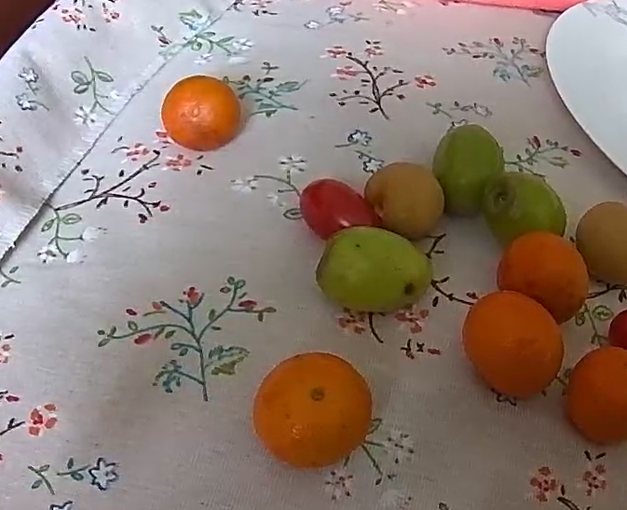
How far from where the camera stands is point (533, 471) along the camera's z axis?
0.656 feet

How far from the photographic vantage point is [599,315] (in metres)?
0.237

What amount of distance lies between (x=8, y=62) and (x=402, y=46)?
0.612 ft

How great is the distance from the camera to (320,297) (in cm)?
23.8

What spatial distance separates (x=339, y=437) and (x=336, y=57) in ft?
0.670

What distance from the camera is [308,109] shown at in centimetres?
30.1

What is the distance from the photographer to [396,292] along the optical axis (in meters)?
0.221

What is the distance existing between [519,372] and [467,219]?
7.8 cm

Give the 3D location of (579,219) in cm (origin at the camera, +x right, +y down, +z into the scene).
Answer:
(10.6, -1.7, 26.4)

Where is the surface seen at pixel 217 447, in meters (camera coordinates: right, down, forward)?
(-0.028, 0.058, 0.203)

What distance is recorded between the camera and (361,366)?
0.728 feet

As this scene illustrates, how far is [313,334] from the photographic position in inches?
9.00

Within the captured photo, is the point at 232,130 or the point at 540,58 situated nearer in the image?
the point at 232,130

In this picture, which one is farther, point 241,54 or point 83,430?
point 241,54

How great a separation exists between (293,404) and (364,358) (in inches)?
1.74

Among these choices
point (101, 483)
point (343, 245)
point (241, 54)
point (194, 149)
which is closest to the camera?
point (101, 483)

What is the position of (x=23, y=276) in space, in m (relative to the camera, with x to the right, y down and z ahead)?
(-0.108, 0.006, 0.246)

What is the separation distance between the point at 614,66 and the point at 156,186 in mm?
237

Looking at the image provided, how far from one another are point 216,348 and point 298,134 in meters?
0.108

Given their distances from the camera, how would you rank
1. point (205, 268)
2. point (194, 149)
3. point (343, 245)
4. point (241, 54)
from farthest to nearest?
point (241, 54), point (194, 149), point (205, 268), point (343, 245)

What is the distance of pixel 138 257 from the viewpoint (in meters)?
0.249

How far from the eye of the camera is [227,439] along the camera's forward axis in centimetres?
20.4
